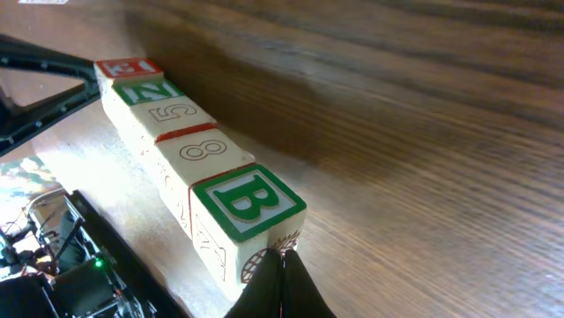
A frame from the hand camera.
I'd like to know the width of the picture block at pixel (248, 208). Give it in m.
0.040 m
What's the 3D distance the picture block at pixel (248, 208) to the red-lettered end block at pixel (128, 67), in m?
0.124 m
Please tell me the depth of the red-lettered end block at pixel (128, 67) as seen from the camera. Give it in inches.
6.4 in
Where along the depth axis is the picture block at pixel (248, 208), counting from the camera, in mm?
94 mm
